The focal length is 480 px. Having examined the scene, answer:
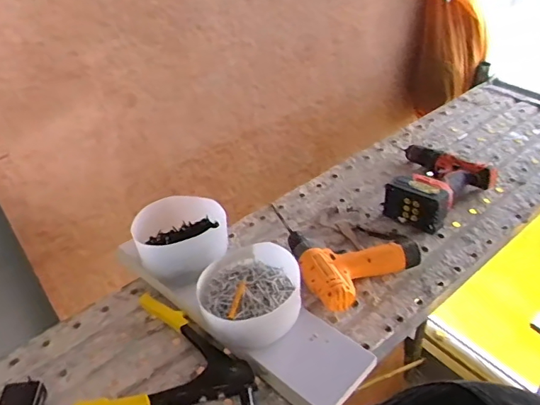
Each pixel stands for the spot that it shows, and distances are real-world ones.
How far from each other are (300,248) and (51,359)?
1.433 feet

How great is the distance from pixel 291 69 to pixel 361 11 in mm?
281

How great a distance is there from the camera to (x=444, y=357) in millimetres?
2161

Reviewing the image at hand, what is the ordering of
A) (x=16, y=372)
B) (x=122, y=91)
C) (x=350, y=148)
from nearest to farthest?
(x=16, y=372)
(x=122, y=91)
(x=350, y=148)

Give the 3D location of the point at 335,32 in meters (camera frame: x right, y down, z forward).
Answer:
(0.168, -0.437, 1.230)

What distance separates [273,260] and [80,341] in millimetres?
332

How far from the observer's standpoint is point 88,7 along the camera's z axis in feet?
2.73

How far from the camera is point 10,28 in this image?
76.2 cm

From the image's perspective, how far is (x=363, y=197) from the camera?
1012mm

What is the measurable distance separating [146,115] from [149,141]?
0.191 ft

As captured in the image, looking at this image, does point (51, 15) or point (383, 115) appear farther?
point (383, 115)

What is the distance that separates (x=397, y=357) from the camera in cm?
229.0

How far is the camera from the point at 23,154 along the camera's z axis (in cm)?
84.6

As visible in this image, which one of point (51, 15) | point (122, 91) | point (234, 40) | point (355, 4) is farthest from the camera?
point (355, 4)

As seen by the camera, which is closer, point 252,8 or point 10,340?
point 10,340

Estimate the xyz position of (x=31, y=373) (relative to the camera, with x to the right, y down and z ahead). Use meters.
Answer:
(-0.361, 0.259, 0.726)

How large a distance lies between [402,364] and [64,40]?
2.03 meters

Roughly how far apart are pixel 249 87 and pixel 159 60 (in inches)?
9.61

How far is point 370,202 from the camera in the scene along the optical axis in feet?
3.27

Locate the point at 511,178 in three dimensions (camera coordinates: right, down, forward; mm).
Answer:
(505, -50, 1004)

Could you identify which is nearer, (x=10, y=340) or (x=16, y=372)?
(x=16, y=372)

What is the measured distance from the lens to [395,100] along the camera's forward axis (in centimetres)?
156.2

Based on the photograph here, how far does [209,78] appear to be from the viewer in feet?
3.41
